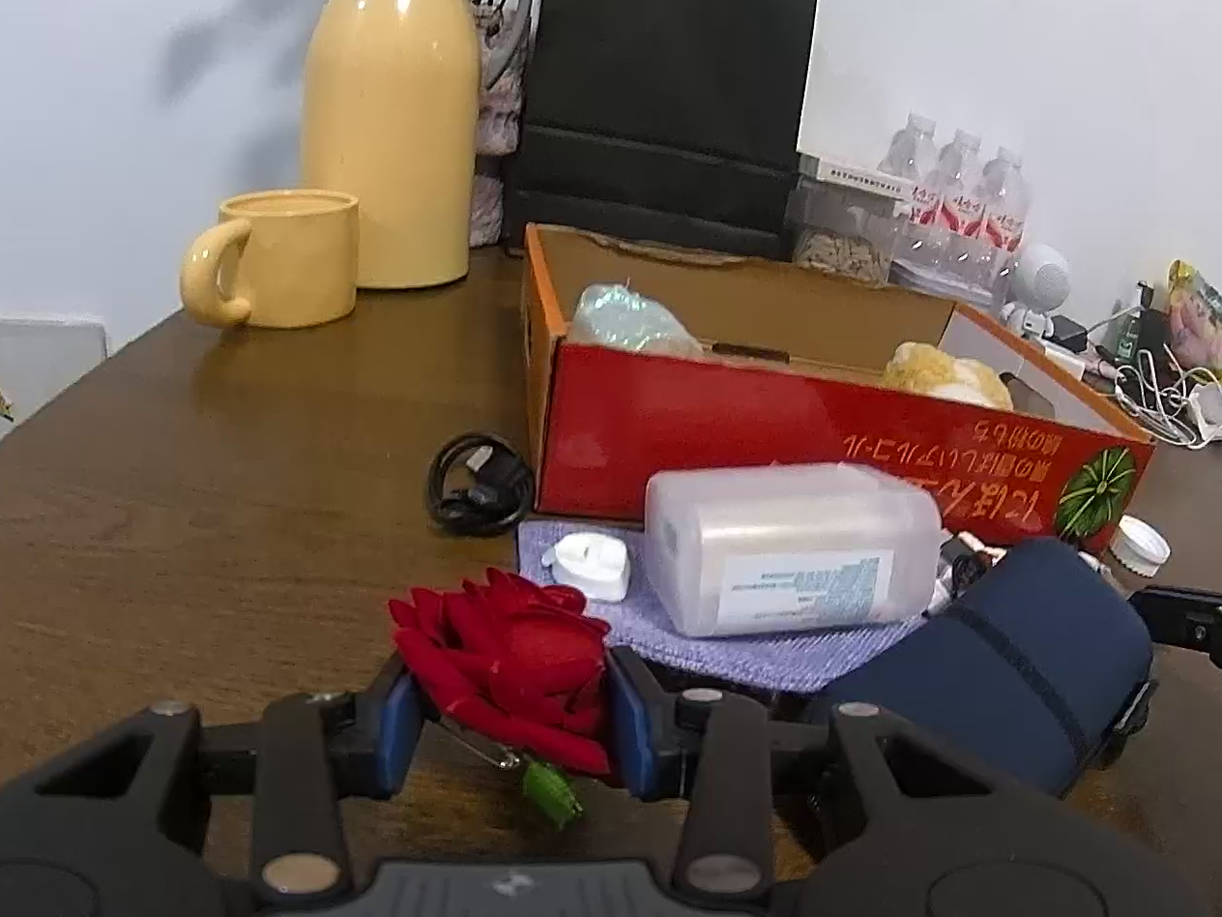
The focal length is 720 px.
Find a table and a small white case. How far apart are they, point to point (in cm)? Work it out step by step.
Table: at (146, 530), depth ≈ 24.7 cm
Small white case: at (591, 564), depth ≈ 23.8 cm
Difference across the image ≈ 16.5 cm
Depth difference = 24.7 - 23.8 = 0.9 cm
Total distance = √(difference across the image² + depth difference²) = √(16.5² + 0.9²) = 16.5 cm
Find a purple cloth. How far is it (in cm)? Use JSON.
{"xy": [755, 646], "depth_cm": 20.7}
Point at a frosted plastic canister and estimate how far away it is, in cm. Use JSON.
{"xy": [794, 545], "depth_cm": 19.3}
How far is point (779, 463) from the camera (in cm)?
26.6
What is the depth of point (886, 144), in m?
0.652
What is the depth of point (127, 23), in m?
0.647
